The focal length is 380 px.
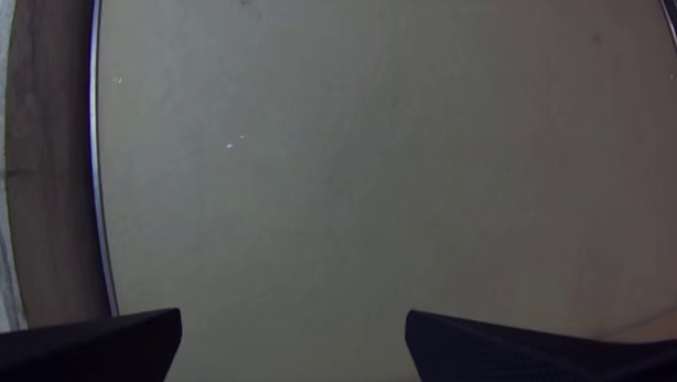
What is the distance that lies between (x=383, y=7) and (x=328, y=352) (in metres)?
0.658

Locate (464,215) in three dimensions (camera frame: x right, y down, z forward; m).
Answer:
(0.232, 0.042, 0.672)

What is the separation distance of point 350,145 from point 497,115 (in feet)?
0.966

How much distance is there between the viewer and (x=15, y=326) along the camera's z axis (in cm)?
41.4

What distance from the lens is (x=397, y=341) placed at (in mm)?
664

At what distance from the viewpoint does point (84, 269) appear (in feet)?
2.015

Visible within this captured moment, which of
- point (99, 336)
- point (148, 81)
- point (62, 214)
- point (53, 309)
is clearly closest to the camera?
point (99, 336)

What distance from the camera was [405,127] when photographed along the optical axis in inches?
26.35

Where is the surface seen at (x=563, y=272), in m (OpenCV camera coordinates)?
(0.472, 0.155, 0.678)

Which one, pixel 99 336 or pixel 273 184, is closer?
pixel 99 336

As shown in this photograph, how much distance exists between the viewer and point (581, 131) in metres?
0.686

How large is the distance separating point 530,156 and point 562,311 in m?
0.330

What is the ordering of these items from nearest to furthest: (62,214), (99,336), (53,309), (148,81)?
1. (99,336)
2. (53,309)
3. (62,214)
4. (148,81)

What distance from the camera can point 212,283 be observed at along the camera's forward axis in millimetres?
648

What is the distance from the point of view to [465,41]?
678 millimetres

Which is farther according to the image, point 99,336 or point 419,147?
point 419,147

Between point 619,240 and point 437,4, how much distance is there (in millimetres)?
636

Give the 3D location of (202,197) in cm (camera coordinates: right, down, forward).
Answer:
(-24.1, 0.9, 64.9)

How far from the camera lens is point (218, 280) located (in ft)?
2.129

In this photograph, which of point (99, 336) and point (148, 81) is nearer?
point (99, 336)

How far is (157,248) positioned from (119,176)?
16.0 centimetres

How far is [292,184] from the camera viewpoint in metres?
0.658

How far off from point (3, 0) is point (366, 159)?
0.725 meters
